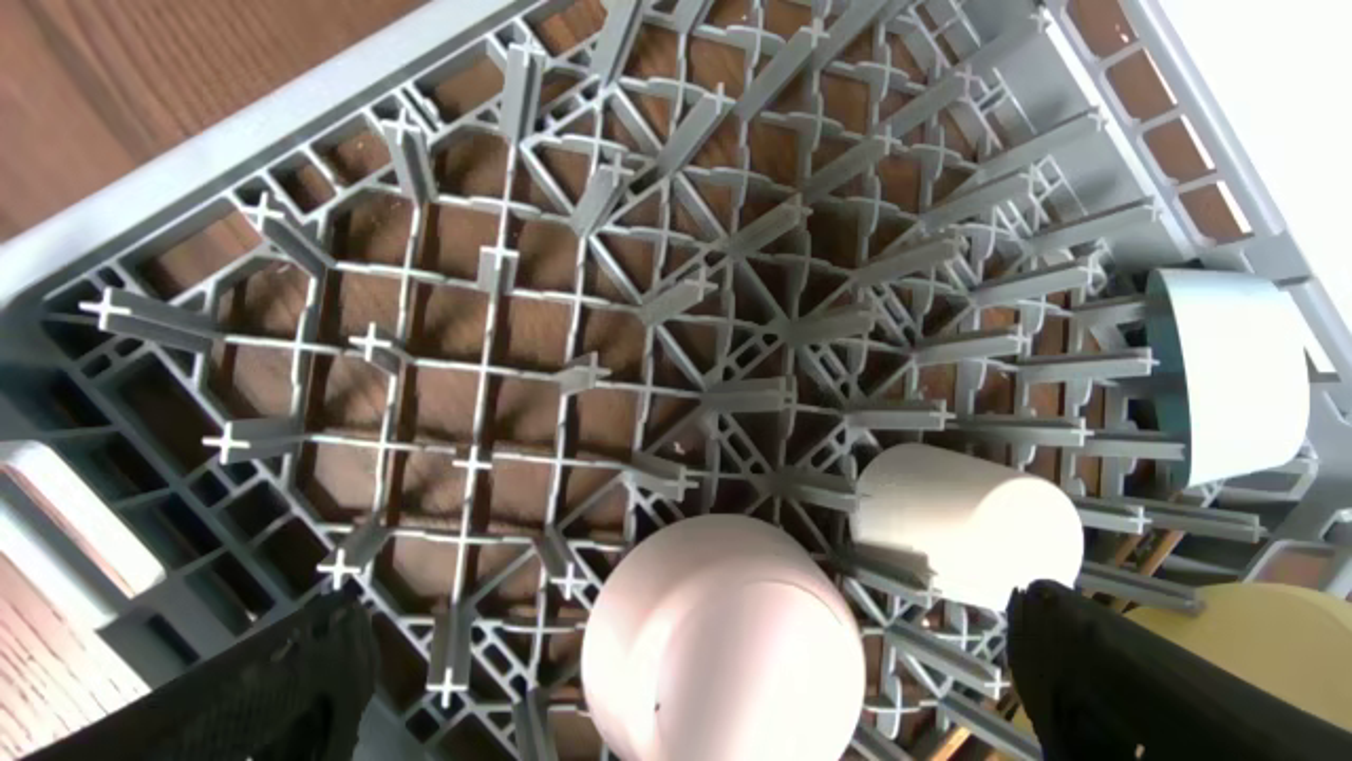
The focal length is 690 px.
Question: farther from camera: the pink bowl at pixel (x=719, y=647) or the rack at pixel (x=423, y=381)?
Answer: rack

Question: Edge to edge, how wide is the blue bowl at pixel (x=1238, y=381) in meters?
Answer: 0.078

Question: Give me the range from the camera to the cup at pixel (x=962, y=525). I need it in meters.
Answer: 0.286

